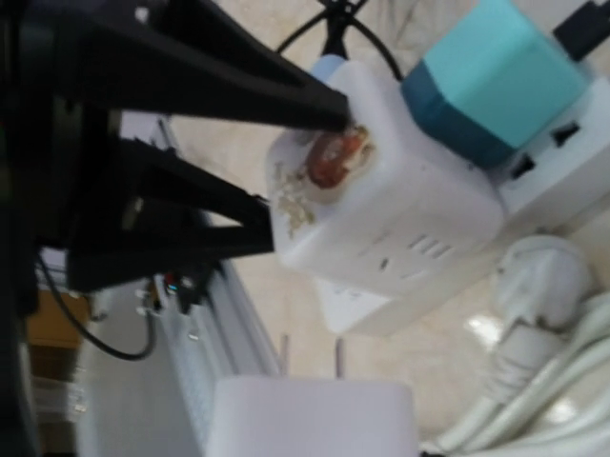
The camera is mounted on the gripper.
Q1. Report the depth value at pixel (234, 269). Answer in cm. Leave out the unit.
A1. 38.1

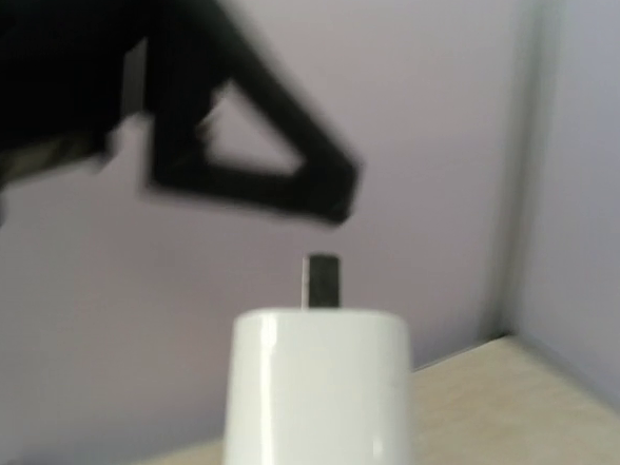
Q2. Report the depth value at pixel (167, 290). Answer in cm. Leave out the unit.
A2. 54.9

